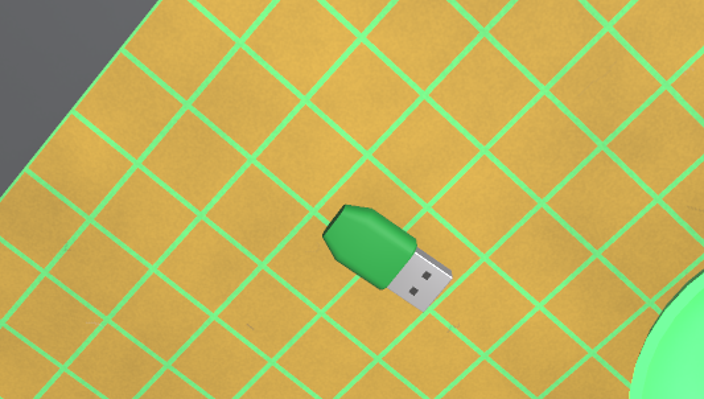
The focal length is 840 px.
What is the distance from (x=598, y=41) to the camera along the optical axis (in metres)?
0.19

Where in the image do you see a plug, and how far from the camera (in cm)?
(385, 255), 20.3 cm

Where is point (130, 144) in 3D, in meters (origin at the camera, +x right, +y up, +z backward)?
(-0.054, 0.013, -0.205)

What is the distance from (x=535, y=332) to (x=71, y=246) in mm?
121

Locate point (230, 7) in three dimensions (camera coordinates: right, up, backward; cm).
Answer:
(-2.8, 4.4, -19.3)

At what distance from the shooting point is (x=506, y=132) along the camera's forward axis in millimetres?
200

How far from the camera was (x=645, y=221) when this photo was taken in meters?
0.21

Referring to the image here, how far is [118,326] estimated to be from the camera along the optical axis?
0.728 ft

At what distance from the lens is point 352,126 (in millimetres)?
201

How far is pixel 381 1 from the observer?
0.626ft

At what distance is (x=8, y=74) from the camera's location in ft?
0.66

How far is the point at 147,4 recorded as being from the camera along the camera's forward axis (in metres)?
0.19
